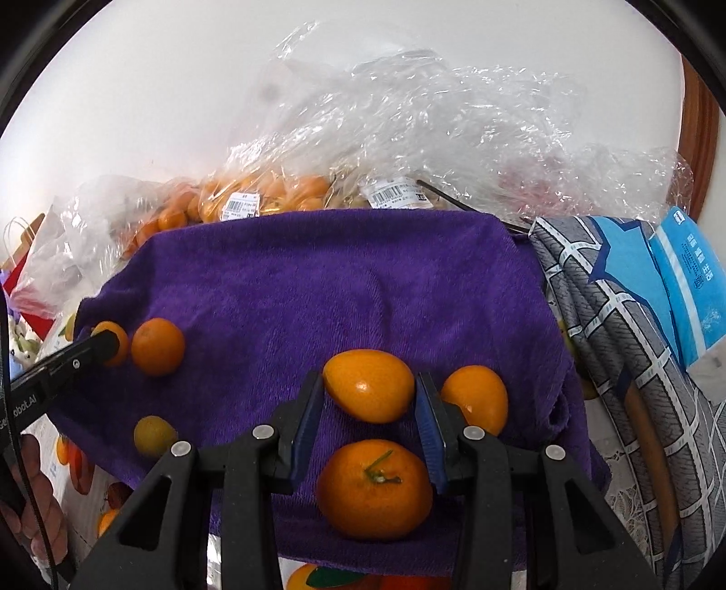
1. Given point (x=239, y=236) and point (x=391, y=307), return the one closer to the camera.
point (x=391, y=307)
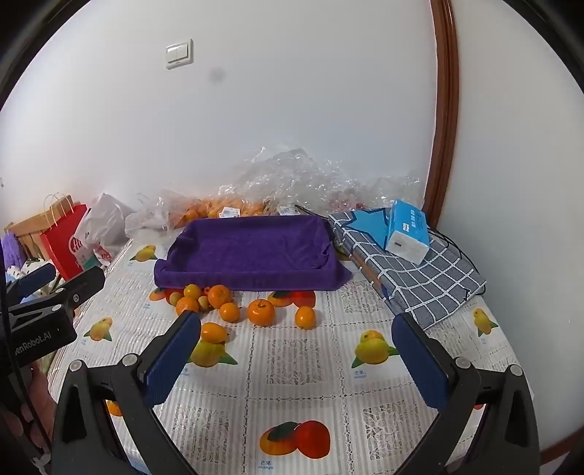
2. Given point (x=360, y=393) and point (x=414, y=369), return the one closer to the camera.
point (x=414, y=369)
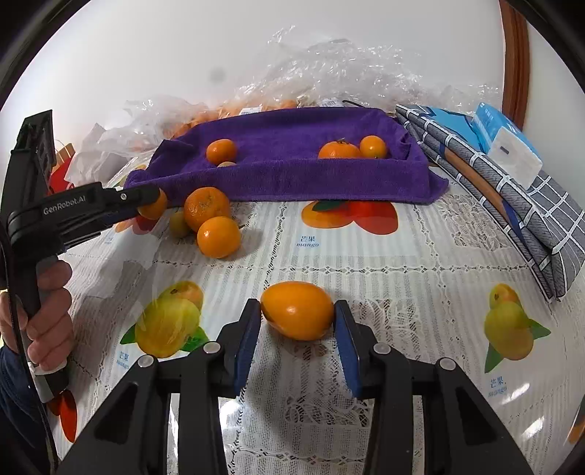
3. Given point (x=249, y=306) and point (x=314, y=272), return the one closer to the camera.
point (x=249, y=306)
